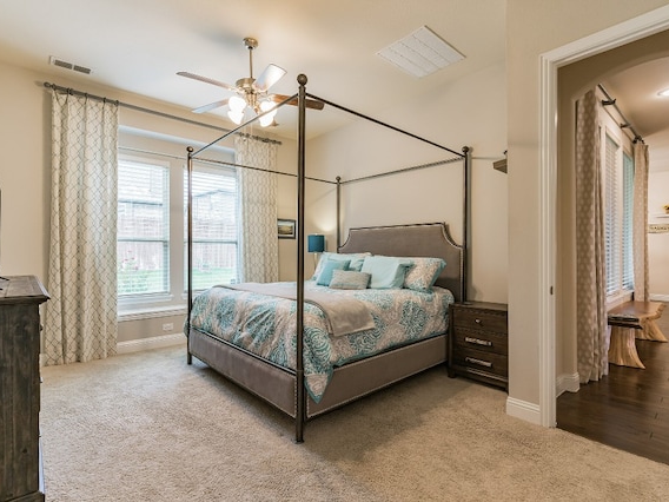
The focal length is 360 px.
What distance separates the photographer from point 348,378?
8.09ft

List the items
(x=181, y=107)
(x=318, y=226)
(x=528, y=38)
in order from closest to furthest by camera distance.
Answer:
(x=528, y=38) < (x=181, y=107) < (x=318, y=226)

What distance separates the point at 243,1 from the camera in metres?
2.60

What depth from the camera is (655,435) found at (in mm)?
2137

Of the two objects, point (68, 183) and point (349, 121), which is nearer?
point (68, 183)

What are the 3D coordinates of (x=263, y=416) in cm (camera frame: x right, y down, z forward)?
(-50, 117, 254)

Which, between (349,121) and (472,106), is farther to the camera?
(349,121)

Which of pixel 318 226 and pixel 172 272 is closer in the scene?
pixel 172 272

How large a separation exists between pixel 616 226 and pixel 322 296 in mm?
4153

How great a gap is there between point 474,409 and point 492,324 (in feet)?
2.42

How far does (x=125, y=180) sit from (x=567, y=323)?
4.90m

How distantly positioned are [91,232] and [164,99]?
179 centimetres

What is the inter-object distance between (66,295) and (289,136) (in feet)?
11.6

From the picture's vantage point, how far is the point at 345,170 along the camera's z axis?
520cm

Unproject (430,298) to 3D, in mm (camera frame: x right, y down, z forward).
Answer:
(895, 444, 3311)

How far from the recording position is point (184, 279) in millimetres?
4856

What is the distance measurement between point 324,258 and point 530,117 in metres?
2.71

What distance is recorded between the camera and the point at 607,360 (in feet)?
10.6

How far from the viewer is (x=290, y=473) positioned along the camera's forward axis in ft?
6.15

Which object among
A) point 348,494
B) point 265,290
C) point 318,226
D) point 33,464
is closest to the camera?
point 33,464

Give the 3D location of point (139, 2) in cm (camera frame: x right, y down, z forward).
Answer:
(-141, -180, 264)

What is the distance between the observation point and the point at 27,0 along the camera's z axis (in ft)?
8.62

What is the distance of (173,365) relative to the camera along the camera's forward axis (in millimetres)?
3678
